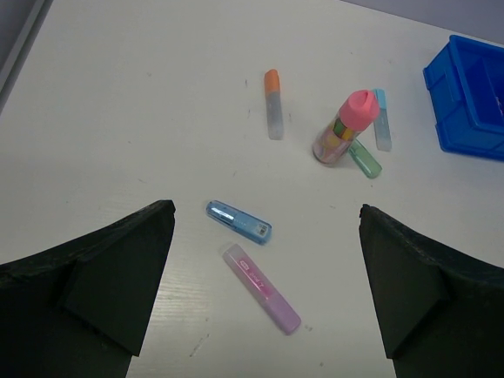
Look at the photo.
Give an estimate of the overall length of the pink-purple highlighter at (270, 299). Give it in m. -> From one end to the other, the pink-purple highlighter at (270, 299) is roughly 0.118 meters.
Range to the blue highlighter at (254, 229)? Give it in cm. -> The distance from the camera to the blue highlighter at (254, 229) is 41.9 centimeters.
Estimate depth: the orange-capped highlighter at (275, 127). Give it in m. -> Seen from the camera, the orange-capped highlighter at (275, 127) lies at a depth of 0.495 meters.
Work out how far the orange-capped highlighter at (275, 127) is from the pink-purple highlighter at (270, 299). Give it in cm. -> distance from the orange-capped highlighter at (275, 127) to the pink-purple highlighter at (270, 299) is roughly 23.5 centimeters
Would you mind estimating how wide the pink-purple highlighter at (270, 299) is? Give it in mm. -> The width of the pink-purple highlighter at (270, 299) is 24 millimeters.
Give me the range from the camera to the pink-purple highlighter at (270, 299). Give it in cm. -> Looking through the camera, the pink-purple highlighter at (270, 299) is about 38.6 centimeters away.
